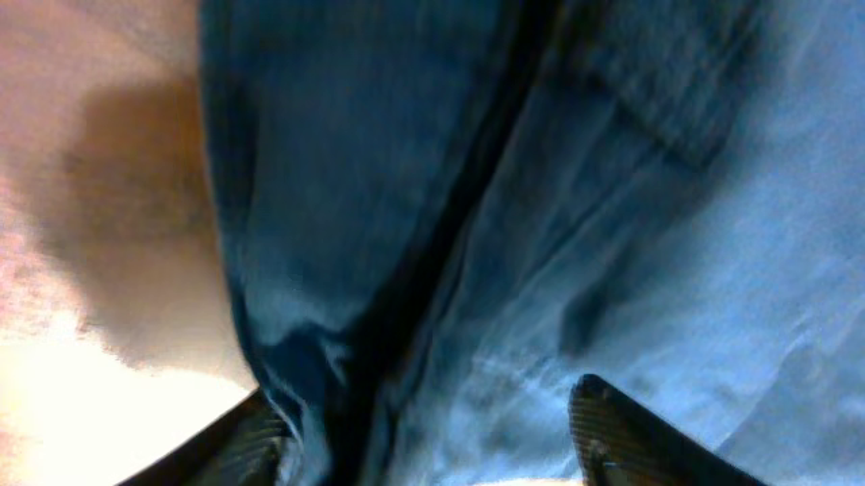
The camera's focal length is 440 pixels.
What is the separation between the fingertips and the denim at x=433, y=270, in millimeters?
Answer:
30 mm
